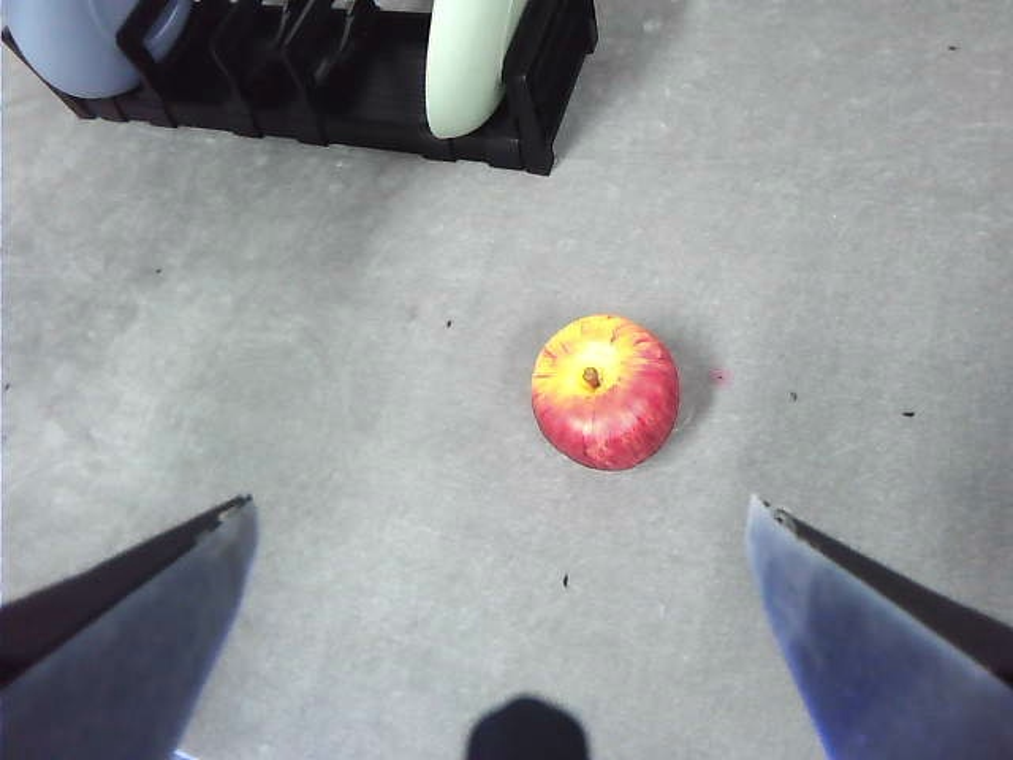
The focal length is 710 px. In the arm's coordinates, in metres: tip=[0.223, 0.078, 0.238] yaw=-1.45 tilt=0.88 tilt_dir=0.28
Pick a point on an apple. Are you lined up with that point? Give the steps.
Apple: at (605, 391)
Spot straight below the gripper: (606, 665)
Gap right in the image ≈ 0.009 m
Gap up in the image ≈ 0.107 m
Image right, in the arm's axes = (cos(yaw), sin(yaw)) = (cos(-1.45), sin(-1.45)) = (0.121, -0.993)
Image up, in the arm's axes = (-sin(yaw), cos(yaw)) = (0.993, 0.121)
Move = gap right * image right + gap up * image up = 0.009 * (0.121, -0.993) + 0.107 * (0.993, 0.121) = (0.107, 0.004) m
New position = tip + move = (0.223, 0.078) + (0.107, 0.004) = (0.330, 0.082) m
Length of the move = sqrt(0.107^2 + 0.004^2) = 0.107 m
Lined up (within 0.02 m)? 0.107 >= 0.02, so no
